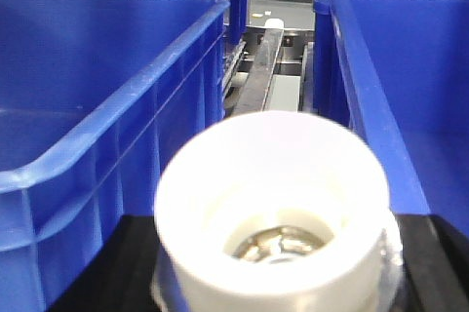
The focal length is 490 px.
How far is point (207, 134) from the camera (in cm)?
10.4
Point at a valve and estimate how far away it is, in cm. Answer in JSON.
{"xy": [274, 220], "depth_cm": 10.2}
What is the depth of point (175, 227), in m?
0.086
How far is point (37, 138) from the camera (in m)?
0.561
